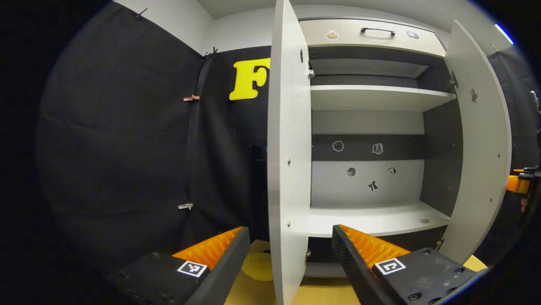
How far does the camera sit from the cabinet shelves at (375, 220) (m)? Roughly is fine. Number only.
0.46

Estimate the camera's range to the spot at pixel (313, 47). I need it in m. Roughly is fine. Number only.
0.43

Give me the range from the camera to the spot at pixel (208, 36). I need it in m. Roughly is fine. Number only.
1.08

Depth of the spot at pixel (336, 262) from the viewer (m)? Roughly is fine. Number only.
0.48

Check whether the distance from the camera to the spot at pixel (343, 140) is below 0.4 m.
no

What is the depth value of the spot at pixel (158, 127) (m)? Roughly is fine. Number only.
0.76

